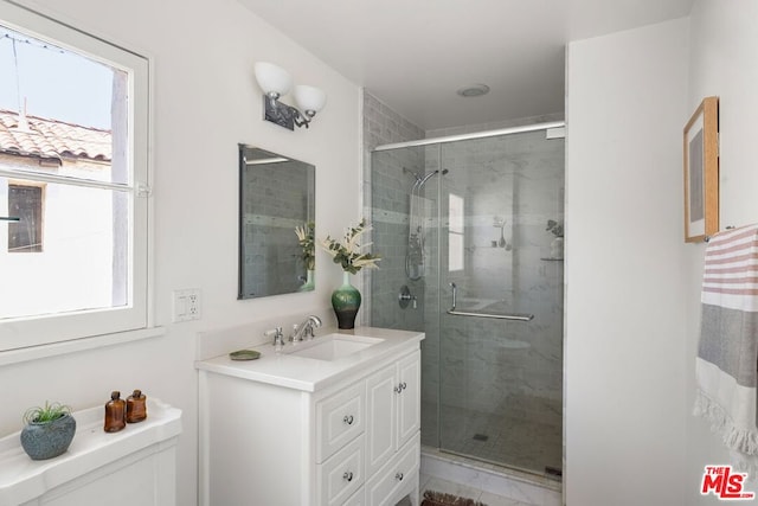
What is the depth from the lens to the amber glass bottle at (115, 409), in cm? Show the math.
Opposite edges: (116, 391), (113, 433)
True size parallel to the image plane ≈ 11.9 cm
Apparent size = √((116 − 113)² + (433 − 391)²) = 42 px
Focal length ≈ 420 px
Distance = focal length × true size / apparent size = 420 × 11.9 / 42 = 119.0 cm
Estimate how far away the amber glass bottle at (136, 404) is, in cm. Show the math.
Opposite edges: (136, 389), (136, 423)
True size parallel to the image plane ≈ 9.9 cm
Apparent size = 423 − 389 = 34 px
Distance = focal length × true size / apparent size = 420 × 9.9 / 34 = 122.3 cm
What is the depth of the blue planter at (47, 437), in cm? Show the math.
Opposite edges: (19, 437), (74, 437)
True size parallel to the image plane ≈ 12.9 cm
Apparent size = 74 − 19 = 55 px
Distance = focal length × true size / apparent size = 420 × 12.9 / 55 = 98.5 cm
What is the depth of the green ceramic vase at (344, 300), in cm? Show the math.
Opposite edges: (350, 275), (337, 323)
True size parallel to the image plane ≈ 27.7 cm
Apparent size = √((350 − 337)² + (323 − 275)²) = 50 px
Distance = focal length × true size / apparent size = 420 × 27.7 / 50 = 232.7 cm
